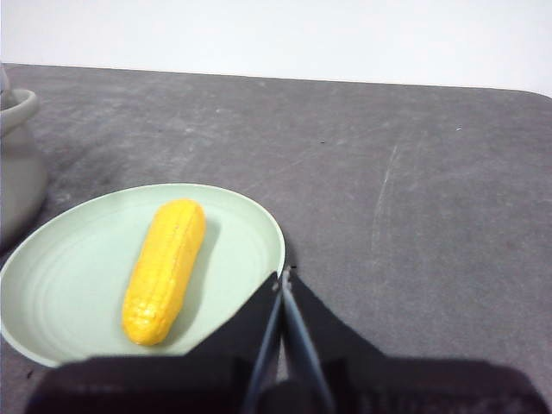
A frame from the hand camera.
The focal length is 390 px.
gripper aperture needed for the corn?
=> 3.6 centimeters
What's the distance between the plate near (65, 276) and the corn near (153, 297)?
=> Somewhere around 10.3 centimeters.
